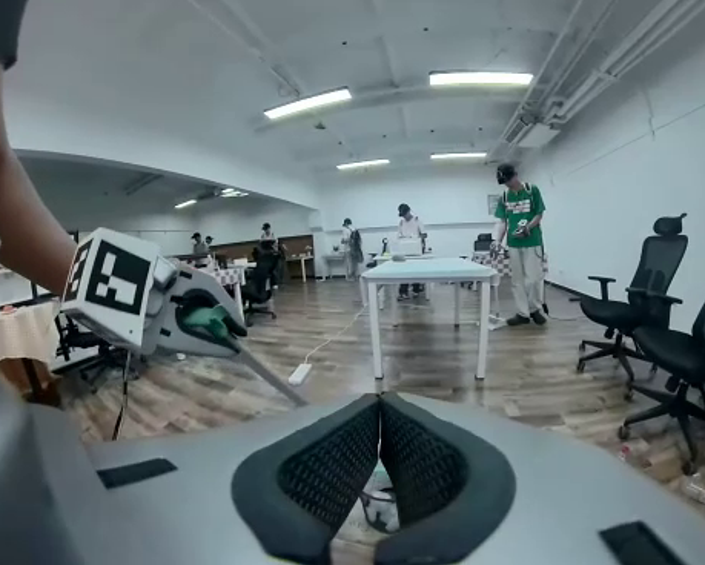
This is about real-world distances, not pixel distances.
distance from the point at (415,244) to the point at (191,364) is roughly 295 cm
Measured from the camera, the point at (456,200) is 555 cm away.
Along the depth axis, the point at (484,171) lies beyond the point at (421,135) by 70 cm.
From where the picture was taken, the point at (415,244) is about 315 cm away.
